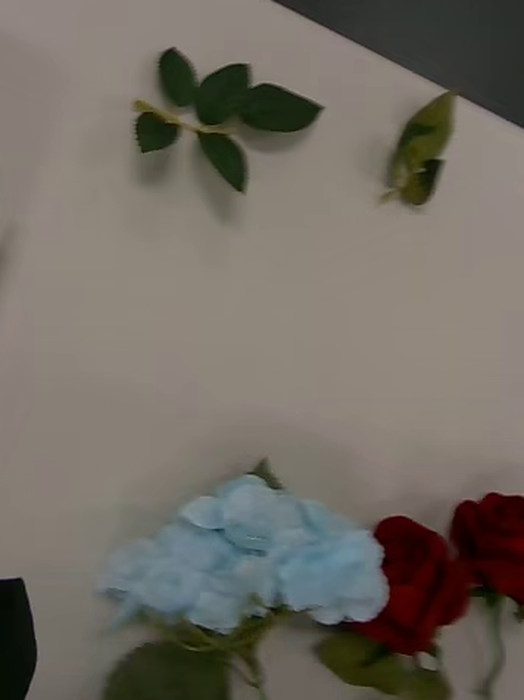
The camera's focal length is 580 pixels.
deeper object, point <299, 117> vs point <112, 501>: point <299, 117>
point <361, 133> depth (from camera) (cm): 44.4
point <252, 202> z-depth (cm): 40.5
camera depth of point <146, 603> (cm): 30.8
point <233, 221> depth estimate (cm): 39.9
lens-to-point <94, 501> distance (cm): 35.7
